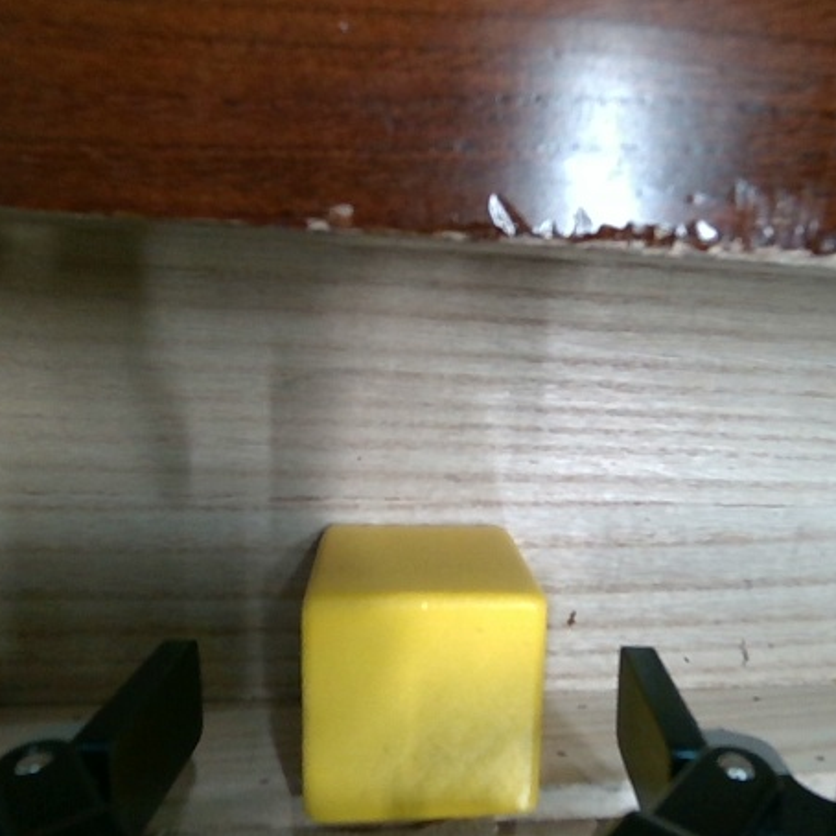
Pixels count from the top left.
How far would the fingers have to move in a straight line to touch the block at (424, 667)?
22 millimetres in a straight line.
